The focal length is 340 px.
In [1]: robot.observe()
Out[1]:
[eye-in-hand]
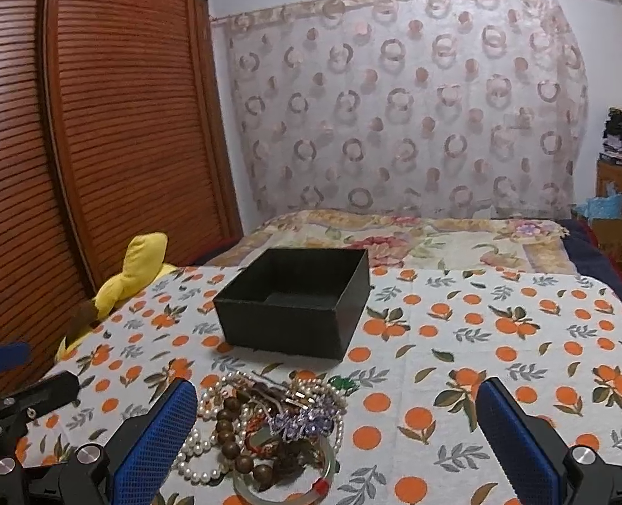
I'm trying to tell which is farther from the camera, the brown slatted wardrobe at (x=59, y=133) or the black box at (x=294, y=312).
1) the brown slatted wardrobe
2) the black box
1
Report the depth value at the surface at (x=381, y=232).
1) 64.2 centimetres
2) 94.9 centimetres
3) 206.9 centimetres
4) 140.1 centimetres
4
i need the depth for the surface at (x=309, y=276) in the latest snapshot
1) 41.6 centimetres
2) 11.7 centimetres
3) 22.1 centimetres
1
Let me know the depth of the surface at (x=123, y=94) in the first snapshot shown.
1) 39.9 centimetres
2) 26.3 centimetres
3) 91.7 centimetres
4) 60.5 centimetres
3
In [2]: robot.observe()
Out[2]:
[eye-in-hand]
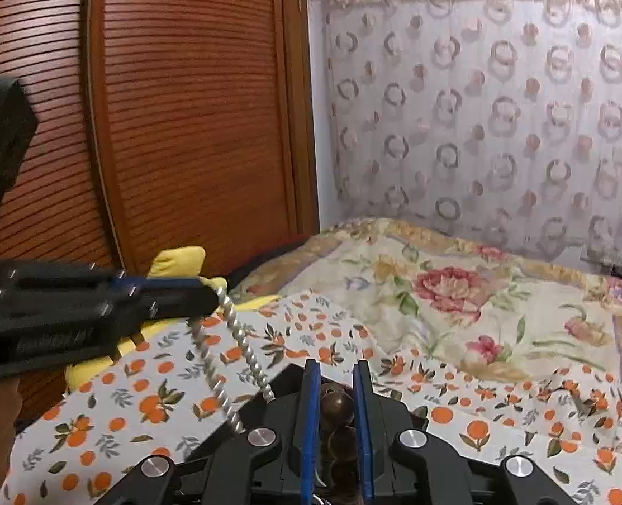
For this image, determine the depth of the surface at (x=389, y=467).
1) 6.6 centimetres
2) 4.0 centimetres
1
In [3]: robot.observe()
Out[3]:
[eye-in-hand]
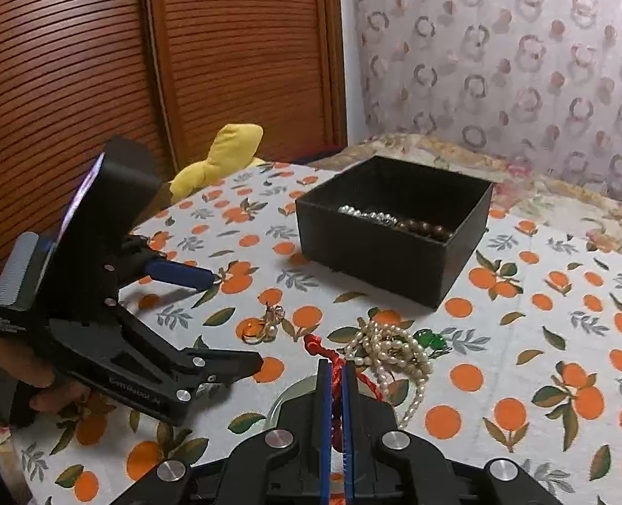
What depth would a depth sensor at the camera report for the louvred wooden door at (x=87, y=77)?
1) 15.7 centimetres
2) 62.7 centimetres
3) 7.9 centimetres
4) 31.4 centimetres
2
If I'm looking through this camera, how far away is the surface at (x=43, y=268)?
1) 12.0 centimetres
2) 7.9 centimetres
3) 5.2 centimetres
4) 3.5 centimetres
1
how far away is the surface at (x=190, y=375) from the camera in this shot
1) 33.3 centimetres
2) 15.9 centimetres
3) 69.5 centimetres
2
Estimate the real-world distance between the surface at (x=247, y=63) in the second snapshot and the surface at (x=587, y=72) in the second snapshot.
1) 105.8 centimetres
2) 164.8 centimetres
2
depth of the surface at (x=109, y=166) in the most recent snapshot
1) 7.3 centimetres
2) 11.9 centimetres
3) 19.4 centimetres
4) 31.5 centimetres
2
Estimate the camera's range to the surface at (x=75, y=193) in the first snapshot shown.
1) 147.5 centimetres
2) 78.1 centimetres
2
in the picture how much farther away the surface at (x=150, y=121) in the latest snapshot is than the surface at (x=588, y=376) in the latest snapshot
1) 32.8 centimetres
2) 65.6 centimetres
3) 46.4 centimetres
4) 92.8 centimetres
2
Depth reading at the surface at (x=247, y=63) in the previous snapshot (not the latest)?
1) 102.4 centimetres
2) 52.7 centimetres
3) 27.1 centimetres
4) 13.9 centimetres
1
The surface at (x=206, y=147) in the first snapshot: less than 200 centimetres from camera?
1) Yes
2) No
1
